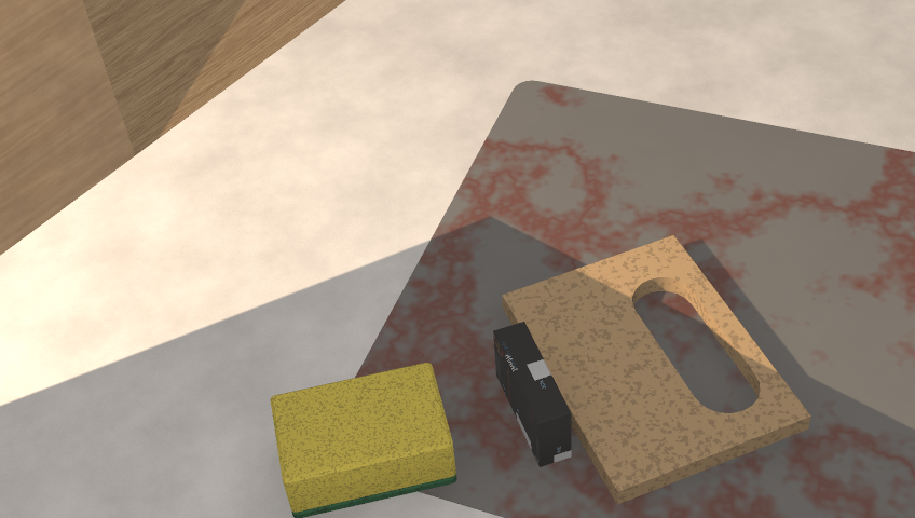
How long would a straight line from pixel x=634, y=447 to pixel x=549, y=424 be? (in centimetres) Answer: 6
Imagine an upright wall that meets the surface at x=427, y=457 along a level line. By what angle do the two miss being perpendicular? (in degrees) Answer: 89
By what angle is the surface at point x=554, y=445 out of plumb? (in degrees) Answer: 0
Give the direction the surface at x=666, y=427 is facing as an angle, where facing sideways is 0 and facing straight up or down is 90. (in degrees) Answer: 90
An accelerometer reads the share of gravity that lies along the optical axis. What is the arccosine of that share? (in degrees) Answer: 44
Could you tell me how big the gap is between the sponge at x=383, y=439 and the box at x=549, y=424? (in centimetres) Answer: 4
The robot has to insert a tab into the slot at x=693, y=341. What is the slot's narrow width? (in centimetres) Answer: 4
